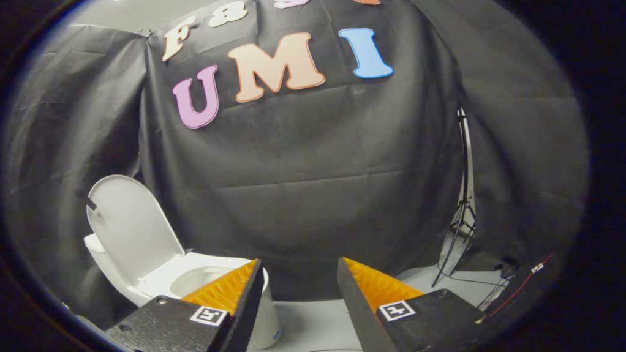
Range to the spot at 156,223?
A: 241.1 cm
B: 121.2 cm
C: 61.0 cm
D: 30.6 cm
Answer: C
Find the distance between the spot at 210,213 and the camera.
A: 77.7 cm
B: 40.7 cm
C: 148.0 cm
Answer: A
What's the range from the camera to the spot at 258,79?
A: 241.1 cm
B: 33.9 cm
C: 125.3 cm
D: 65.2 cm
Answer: D
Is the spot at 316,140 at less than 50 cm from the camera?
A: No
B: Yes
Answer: A
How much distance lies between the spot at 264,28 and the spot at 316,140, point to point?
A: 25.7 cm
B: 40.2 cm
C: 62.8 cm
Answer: C
